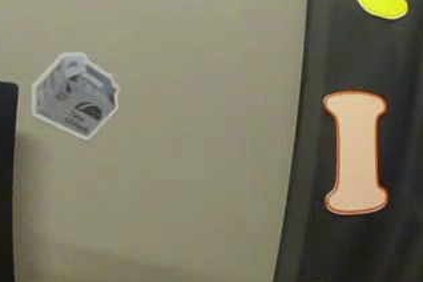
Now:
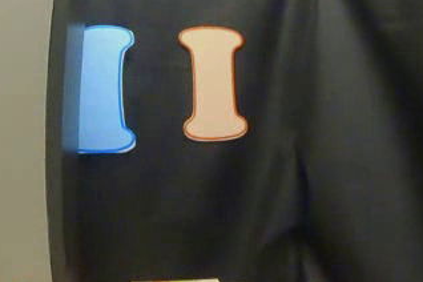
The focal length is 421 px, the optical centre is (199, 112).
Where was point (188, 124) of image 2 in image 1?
[330, 197]
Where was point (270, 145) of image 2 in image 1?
[402, 217]
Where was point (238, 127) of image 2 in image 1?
[379, 199]
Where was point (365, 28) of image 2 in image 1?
out of view
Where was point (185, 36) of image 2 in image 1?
[330, 102]
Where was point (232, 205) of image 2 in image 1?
[363, 276]
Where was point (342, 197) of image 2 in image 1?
out of view
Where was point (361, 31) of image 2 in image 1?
out of view
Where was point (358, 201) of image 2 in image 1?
out of view
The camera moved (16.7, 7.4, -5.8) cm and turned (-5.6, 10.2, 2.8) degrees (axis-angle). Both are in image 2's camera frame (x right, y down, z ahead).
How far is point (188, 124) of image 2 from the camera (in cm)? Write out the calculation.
Match in image 1: (330, 197)
Lens distortion: too large to triangulate
Depth by eye ≈ 101.0 cm
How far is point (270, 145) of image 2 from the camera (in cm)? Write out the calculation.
Match in image 1: (402, 217)
Lens distortion: too large to triangulate
Depth by eye ≈ 111.0 cm
